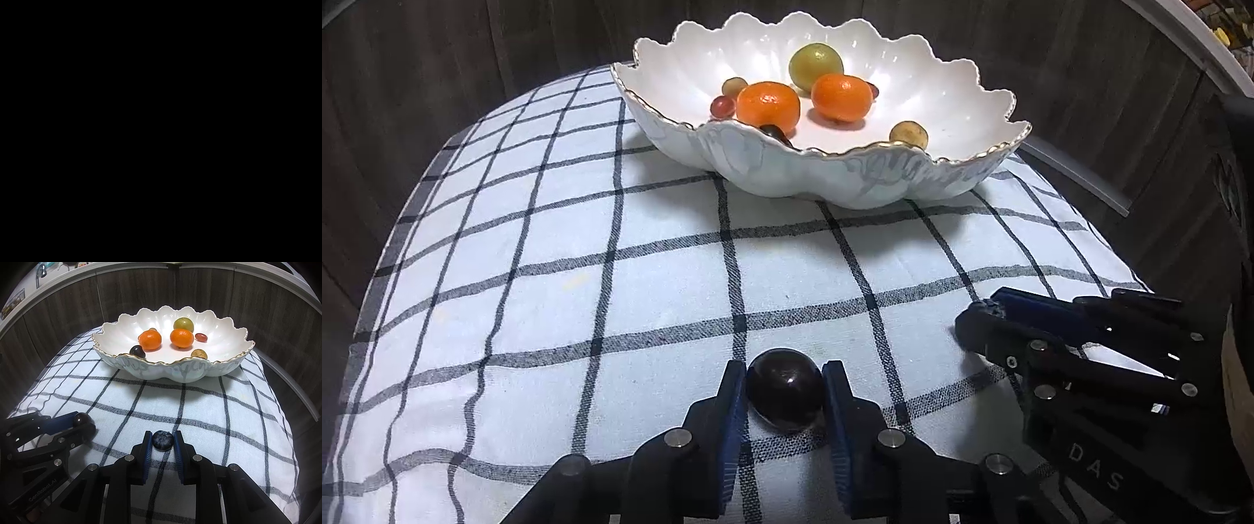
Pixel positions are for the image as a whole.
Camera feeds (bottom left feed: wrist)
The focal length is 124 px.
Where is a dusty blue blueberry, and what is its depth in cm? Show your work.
Position in the image: (162, 440)
Opposite edges: (162, 430), (162, 451)
Span in pixels = 451 - 430 = 21 px
Actual span ≈ 2.1 cm
Distance = focal length × actual span / span in pixels = 124 × 2.1 / 21 = 12.4 cm
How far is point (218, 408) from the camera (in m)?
0.15
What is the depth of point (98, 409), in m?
0.15
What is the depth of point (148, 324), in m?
0.28
